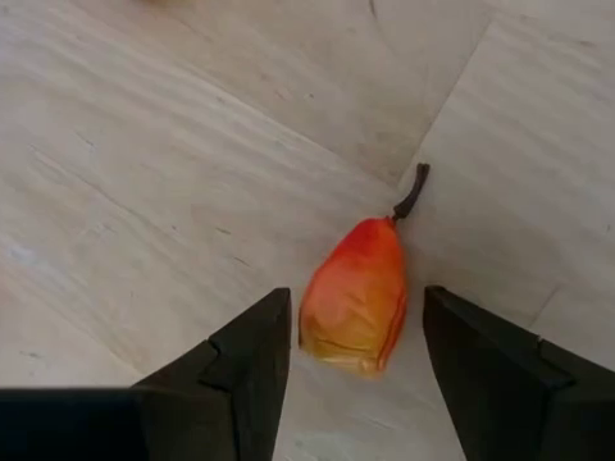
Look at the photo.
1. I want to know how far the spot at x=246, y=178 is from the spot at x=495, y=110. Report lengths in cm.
The estimated distance from the spot at x=495, y=110 to the spot at x=246, y=178 is 6.0 cm.
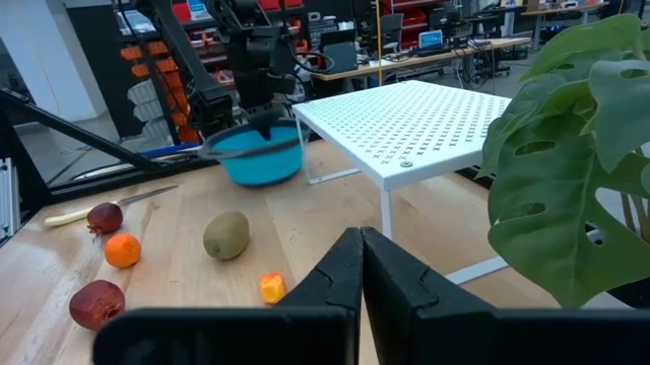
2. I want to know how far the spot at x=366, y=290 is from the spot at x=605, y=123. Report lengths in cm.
The estimated distance from the spot at x=605, y=123 to the spot at x=366, y=290 is 10.8 cm.
